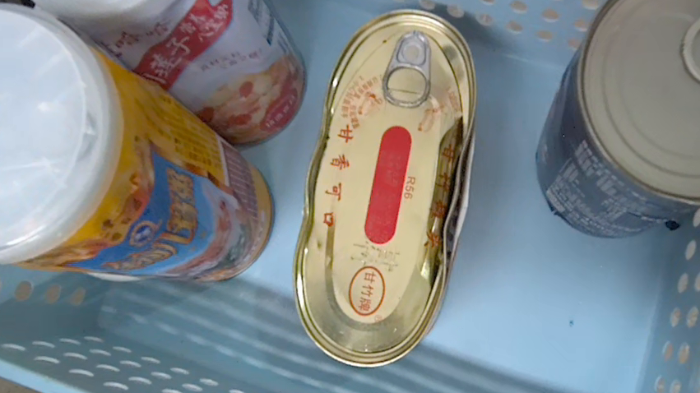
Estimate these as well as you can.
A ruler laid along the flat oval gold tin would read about 6 inches.
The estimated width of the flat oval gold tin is 3 inches.
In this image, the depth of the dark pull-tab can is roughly 7 inches.
